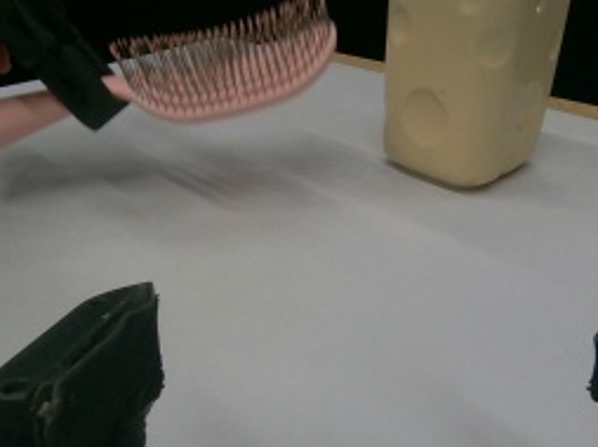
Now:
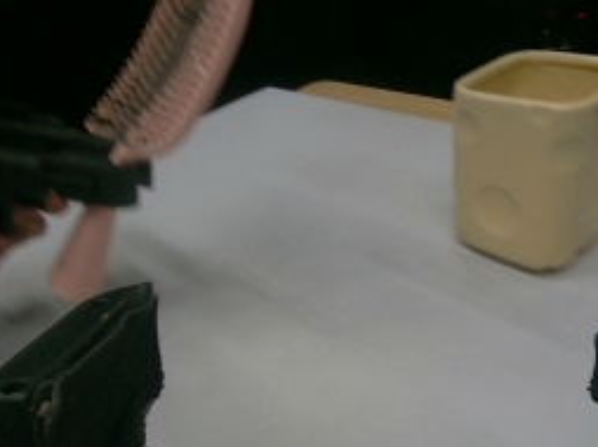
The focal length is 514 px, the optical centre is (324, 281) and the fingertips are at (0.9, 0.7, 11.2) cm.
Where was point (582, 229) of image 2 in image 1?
[507, 146]
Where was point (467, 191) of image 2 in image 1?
[397, 96]
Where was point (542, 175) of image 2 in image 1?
[470, 73]
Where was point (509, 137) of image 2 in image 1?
[439, 30]
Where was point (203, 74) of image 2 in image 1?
out of view
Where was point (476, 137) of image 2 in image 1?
[409, 33]
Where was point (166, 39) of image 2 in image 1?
out of view
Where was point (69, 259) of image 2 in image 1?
out of view
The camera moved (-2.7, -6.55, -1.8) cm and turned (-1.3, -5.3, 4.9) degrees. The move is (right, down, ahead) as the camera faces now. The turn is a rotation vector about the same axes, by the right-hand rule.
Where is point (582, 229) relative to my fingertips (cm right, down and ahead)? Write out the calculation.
In image 1: (507, 146)
Lens distortion: small
With the camera's turn undone = (507, 146) rotated by (1.3, 5.3, -4.9) degrees = (550, 110)
Disparity in y = 110 − 229 = -119 px
Pixels from centre = 110 − 281 = -171 px
Depth = (focal length × move down − pixels from centre × move ahead) ÷ disparity = (514 × (-6.55) − (-171) × (-1.8)) ÷ (-119) = (-3366.7 − 307.8) ÷ (-119) = -3674.5 ÷ (-119) = 30.9 cm
Right of the camera ≈ 15.7 cm
Down from the camera ≈ -3.2 cm
Offset = (right, down, depth) − fingertips = (15.7, -3.2, 30.9) − (0.9, 0.7, 11.2) = (14.8, -3.9, 19.7) cm
Between the fingers? no
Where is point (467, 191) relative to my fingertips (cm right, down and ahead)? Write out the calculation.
In image 1: (397, 96)
Lens distortion: small
With the camera's turn undone = (397, 96) rotated by (1.3, 5.3, -4.9) degrees = (430, 72)
Disparity in y = 72 − 191 = -119 px
Pixels from centre = 72 − 281 = -209 px
Depth = (focal length × move down − pixels from centre × move ahead) ÷ disparity = (514 × (-6.55) − (-209) × (-1.8)) ÷ (-119) = (-3366.7 − 376.2) ÷ (-119) = -3742.9 ÷ (-119) = 31.5 cm
Right of the camera = (x − centre x) × depth ÷ focal length = (467 − 324) × 31.5 ÷ 514 = 8.8 cm
Down from the camera = (y − centre y) × depth ÷ focal length = (191 − 281) × 31.5 ÷ 514 = -5.5 cm
Offset = (right, down, depth) − fingertips = (8.8, -5.5, 31.5) − (0.9, 0.7, 11.2) = (7.9, -6.2, 20.3) cm
Between the fingers? no
